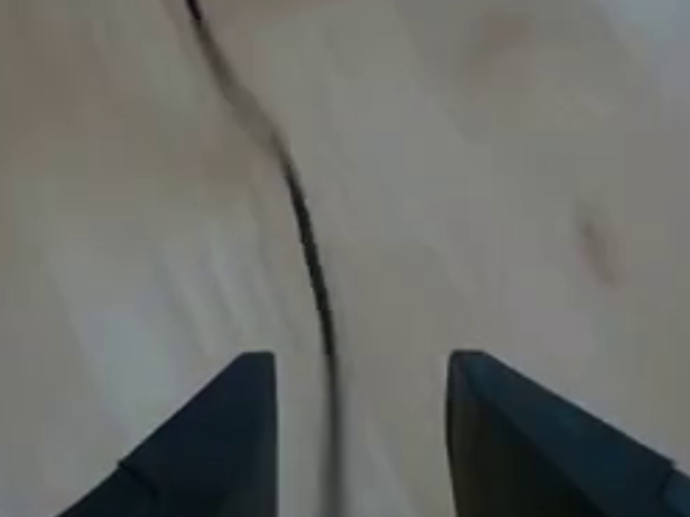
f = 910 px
Camera distance of point (529, 367) in mm? Digits only.
166

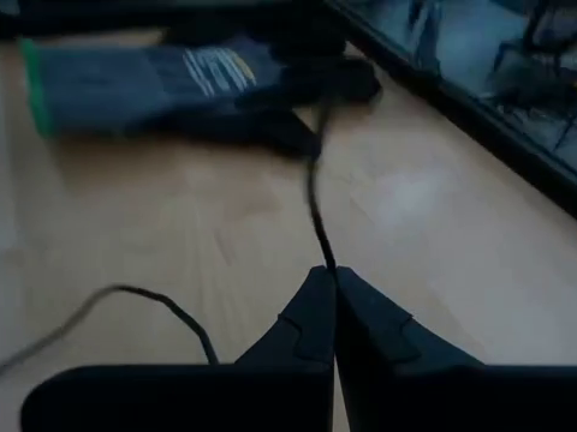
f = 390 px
Camera distance of point (47, 57) in mm? Digits only.
238

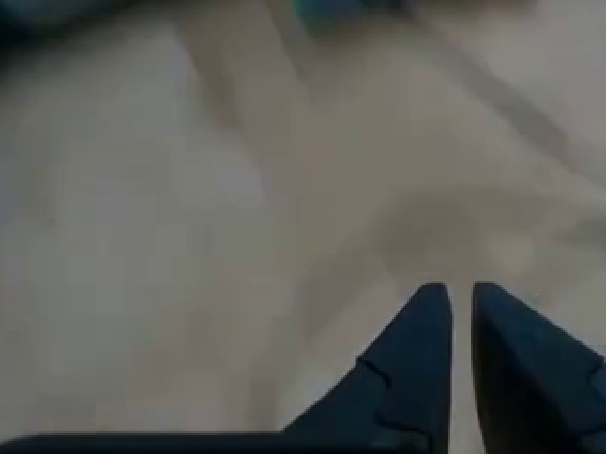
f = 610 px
Camera distance of point (160, 239) in mm? Digits only.
350

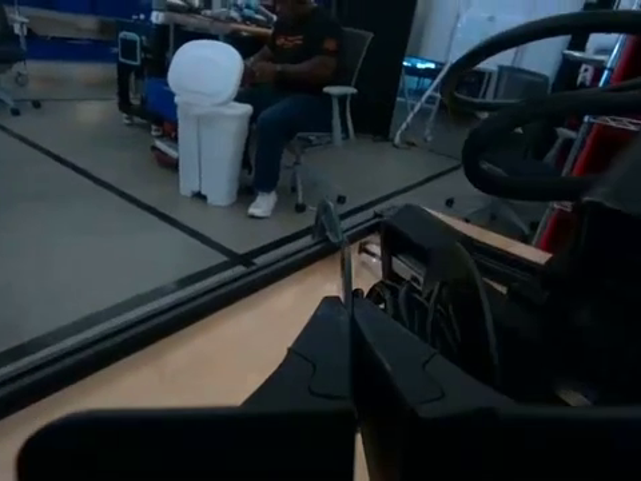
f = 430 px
Camera distance of point (391, 138) in mm? Digits only.
4816

